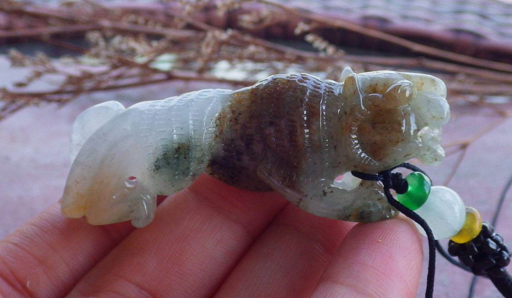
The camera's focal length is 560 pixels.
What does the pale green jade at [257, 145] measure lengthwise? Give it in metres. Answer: Estimated 0.068 m.
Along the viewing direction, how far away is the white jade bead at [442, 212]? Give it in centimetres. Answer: The white jade bead at [442, 212] sits about 9.8 cm away.
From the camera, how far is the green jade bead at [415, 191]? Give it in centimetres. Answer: Roughly 9.8 cm from the viewpoint.
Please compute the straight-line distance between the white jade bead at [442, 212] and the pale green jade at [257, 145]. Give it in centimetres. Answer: Estimated: 3.5 cm.
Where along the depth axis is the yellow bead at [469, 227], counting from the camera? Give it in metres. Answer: 0.098 m.
